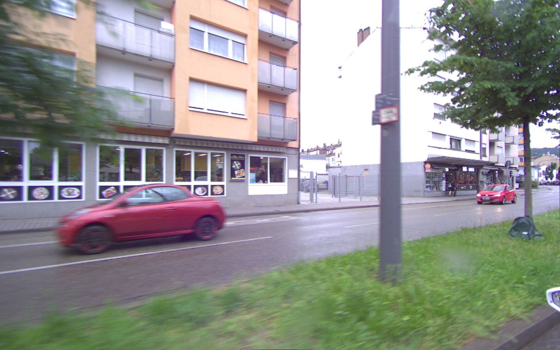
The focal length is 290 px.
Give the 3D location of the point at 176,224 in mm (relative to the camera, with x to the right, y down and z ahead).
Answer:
(-2551, 1085, 6916)

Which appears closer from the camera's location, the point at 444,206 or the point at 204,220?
the point at 204,220

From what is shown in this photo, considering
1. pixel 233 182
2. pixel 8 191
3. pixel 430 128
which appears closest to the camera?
pixel 8 191

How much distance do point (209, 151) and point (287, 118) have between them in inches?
214

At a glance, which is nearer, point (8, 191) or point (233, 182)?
point (8, 191)

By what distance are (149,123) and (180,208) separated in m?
7.65

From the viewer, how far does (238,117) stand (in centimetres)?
1550

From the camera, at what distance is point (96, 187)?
1262 cm

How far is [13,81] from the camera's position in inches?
65.7

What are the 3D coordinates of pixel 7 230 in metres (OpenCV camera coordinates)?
(-8.73, 1.63, 9.12)

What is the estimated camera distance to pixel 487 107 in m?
6.94

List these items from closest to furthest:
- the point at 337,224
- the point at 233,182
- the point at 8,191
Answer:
1. the point at 337,224
2. the point at 8,191
3. the point at 233,182

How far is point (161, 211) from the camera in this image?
672 cm

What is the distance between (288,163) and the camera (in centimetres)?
1884

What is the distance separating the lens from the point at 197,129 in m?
14.2

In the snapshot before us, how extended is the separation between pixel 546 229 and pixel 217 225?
28.1 feet

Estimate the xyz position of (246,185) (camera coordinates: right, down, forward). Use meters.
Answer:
(-2.14, 0.49, 16.95)

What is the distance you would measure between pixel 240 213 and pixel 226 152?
8.87 meters

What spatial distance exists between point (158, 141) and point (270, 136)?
613 centimetres

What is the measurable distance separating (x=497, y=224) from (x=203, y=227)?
7.99 meters

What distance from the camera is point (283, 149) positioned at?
18367mm

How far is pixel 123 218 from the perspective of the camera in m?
6.29

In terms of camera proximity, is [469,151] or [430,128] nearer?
[430,128]
